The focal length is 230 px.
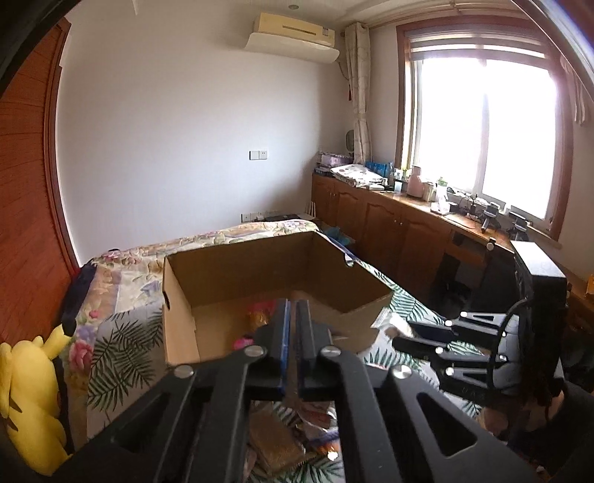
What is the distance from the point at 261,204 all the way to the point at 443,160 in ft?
5.616

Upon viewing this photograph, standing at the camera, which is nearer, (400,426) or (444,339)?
(400,426)

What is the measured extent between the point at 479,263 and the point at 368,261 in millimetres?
960

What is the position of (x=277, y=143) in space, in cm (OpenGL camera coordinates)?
(-16.0, 96.8, -197.4)

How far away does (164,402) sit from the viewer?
0.177 feet

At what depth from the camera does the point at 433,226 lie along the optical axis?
1191mm

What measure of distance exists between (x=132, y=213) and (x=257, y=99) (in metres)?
1.486

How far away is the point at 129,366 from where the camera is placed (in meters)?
0.261

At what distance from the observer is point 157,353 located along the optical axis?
0.988 feet

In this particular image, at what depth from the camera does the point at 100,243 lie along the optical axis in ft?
5.002

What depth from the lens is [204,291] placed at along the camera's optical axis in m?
0.411

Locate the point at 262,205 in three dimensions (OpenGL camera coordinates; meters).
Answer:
(-0.319, 0.403, -2.188)

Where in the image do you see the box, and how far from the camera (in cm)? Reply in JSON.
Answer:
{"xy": [260, 268], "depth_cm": 44.9}

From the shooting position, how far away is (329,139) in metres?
2.188

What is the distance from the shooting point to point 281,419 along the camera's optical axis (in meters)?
0.225

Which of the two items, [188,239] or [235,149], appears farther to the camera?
[235,149]

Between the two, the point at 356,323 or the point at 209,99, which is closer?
the point at 356,323

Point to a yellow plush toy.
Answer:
(33,394)

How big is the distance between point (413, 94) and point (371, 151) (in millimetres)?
718
